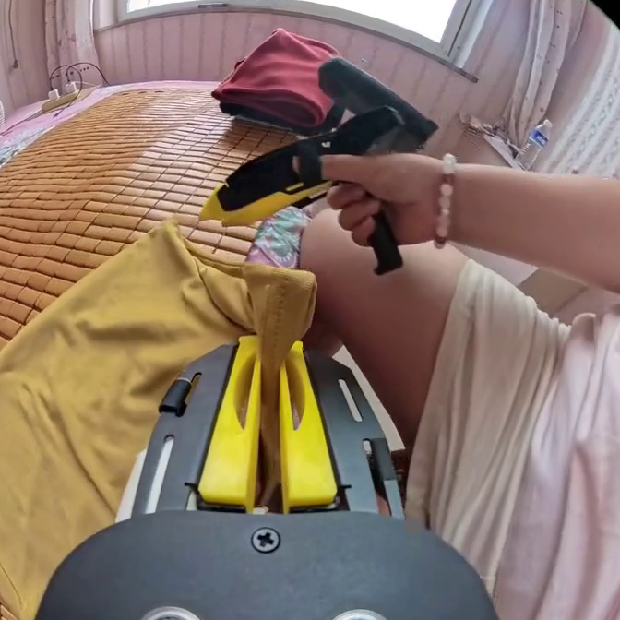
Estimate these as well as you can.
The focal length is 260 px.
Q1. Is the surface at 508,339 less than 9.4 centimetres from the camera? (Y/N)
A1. N.

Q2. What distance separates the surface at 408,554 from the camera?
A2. 3.9 centimetres.

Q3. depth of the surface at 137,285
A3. 28.3 centimetres.

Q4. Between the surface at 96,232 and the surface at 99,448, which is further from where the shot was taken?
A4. The surface at 96,232.

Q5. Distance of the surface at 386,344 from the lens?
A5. 27.1 centimetres.

